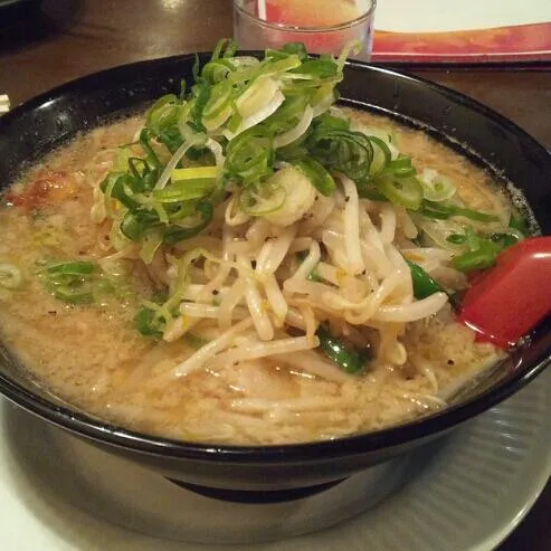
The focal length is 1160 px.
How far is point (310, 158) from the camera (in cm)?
40.8
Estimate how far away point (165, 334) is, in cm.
39.7
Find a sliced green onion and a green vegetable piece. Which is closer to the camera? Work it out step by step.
Sliced green onion: at (250, 155), depth ≈ 39.7 cm
Green vegetable piece: at (452, 211), depth ≈ 43.8 cm
Comparison: 39.7 < 43.8
Closer to the camera: sliced green onion
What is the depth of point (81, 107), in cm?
49.3
